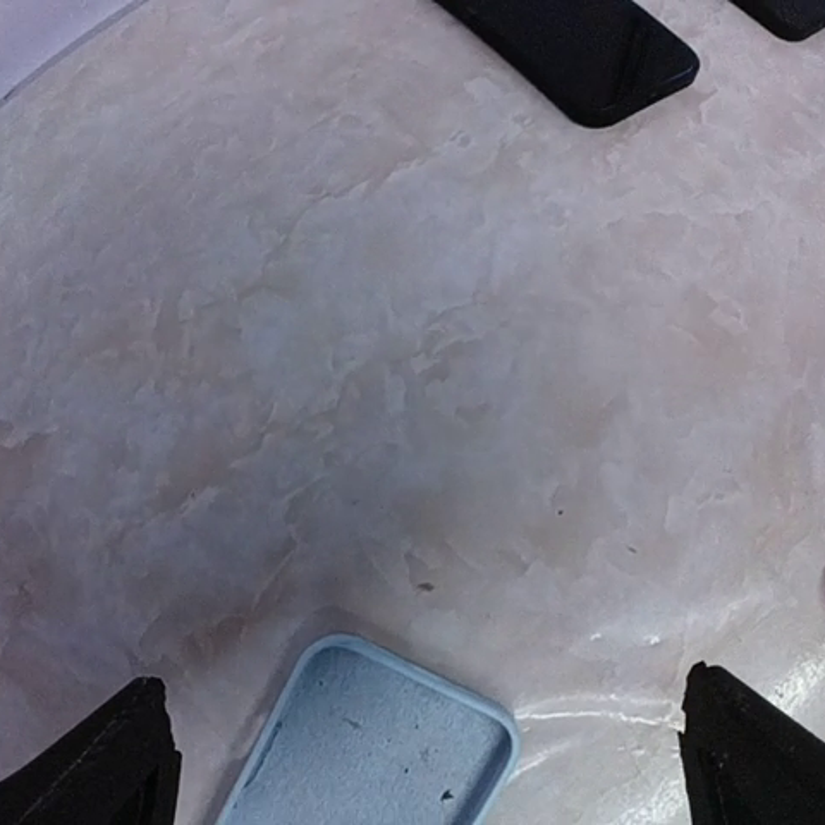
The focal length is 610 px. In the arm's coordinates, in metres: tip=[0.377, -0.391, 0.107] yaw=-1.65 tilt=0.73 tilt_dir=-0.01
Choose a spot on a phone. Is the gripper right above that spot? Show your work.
Phone: at (598, 59)
Where the gripper would land: (443, 651)
Error right in the image: about 0.077 m
Error up in the image: about 0.235 m
Image right, in the arm's axes = (cos(yaw), sin(yaw)) = (cos(-1.65), sin(-1.65)) = (-0.079, -0.997)
Image up, in the arm's axes = (-sin(yaw), cos(yaw)) = (0.997, -0.079)
Move = error right * image right + error up * image up = 0.077 * (-0.079, -0.997) + 0.235 * (0.997, -0.079) = (0.228, -0.095) m
Target = tip + move = (0.377, -0.391) + (0.228, -0.095) = (0.605, -0.486) m
Length of the move = sqrt(0.228^2 + (-0.095)^2) = 0.247 m
Lined up (within 0.02 m)? 0.247 >= 0.02, so no
